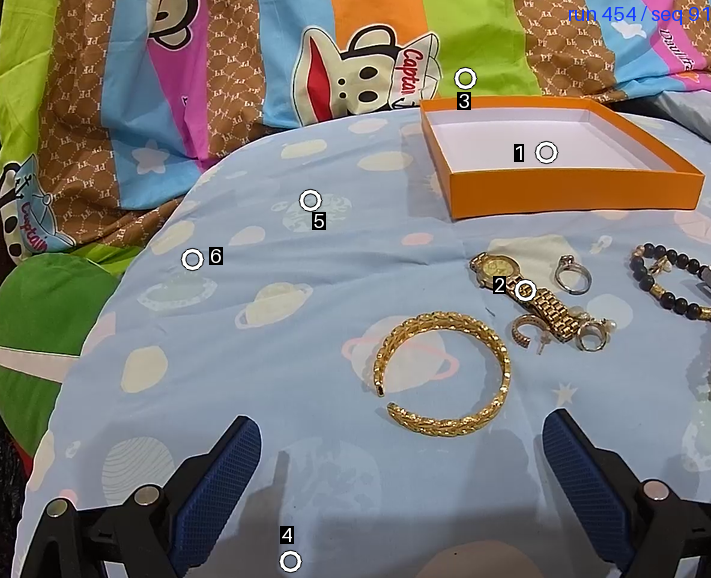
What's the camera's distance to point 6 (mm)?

~262 mm

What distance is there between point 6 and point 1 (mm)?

~311 mm

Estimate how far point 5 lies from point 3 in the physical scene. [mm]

~323 mm

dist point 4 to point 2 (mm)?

~159 mm

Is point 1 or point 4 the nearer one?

point 4

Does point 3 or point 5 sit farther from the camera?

point 3

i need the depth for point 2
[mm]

~169 mm

